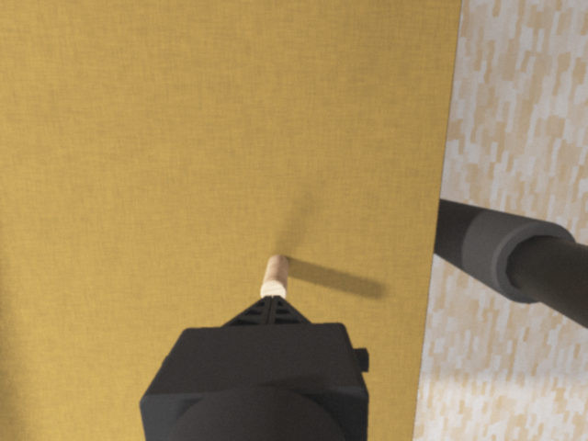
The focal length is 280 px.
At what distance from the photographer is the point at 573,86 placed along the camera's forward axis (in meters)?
0.964

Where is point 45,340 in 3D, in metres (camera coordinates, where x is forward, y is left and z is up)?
(0.318, 0.288, -0.139)

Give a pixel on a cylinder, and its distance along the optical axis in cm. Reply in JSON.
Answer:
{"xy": [276, 277], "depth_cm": 23.8}

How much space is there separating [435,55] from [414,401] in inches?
15.18

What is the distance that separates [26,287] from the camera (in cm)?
30.6

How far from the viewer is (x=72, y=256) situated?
0.982 ft

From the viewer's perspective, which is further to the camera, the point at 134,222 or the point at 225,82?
the point at 134,222

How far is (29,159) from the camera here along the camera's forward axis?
280 millimetres

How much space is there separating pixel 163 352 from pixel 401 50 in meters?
0.410

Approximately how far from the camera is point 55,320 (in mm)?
314

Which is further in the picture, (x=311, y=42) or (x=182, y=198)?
(x=182, y=198)

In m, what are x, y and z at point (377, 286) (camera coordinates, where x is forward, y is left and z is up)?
(0.307, -0.093, -0.073)

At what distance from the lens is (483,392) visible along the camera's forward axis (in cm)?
120.0

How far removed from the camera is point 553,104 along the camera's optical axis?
97.5cm

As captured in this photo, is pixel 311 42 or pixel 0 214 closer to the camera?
pixel 311 42

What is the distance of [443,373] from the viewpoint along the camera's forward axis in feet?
3.875

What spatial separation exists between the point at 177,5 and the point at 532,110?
1215 mm

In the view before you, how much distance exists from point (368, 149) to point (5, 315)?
443mm
